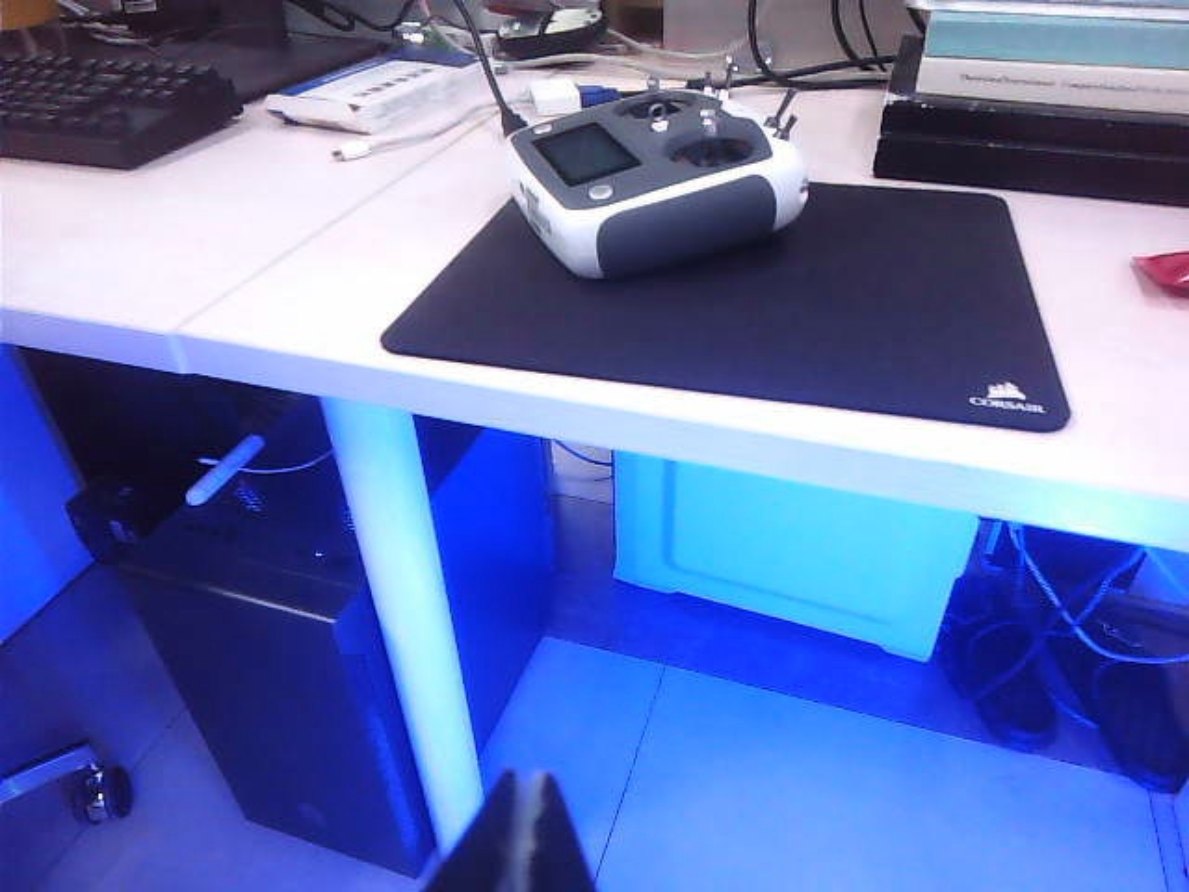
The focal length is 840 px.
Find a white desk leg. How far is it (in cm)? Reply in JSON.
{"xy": [374, 437], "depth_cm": 54.8}
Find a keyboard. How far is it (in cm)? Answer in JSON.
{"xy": [104, 112], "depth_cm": 65.2}
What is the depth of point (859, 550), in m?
1.095
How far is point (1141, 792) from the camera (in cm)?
101.6
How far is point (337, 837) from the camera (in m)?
0.978
